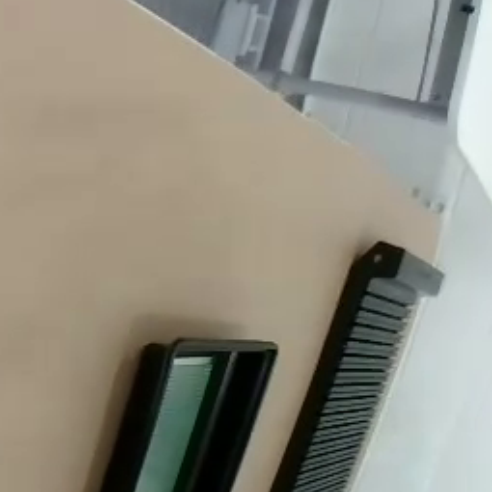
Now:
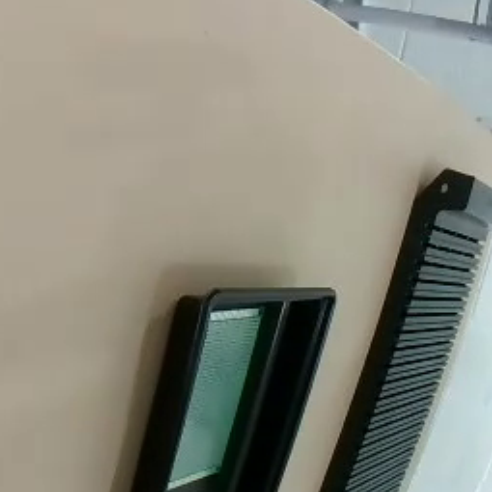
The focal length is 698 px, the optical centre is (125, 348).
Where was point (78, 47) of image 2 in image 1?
[84, 131]
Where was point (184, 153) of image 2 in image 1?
[159, 222]
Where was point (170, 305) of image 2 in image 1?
[138, 350]
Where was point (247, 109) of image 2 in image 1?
[213, 186]
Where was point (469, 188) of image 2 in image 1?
[400, 259]
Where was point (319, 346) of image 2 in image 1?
[261, 393]
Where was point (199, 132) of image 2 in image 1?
[172, 205]
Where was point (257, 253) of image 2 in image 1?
[212, 310]
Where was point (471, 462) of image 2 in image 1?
out of view
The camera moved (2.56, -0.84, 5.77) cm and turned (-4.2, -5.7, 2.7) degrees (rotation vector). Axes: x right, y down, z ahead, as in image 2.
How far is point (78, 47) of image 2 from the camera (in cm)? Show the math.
In image 1: (84, 131)
Lens distortion: too large to triangulate
Depth by eye ≈ 26.0 cm
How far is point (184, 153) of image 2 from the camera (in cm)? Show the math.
In image 1: (159, 222)
Lens distortion: too large to triangulate
Depth by eye ≈ 32.6 cm
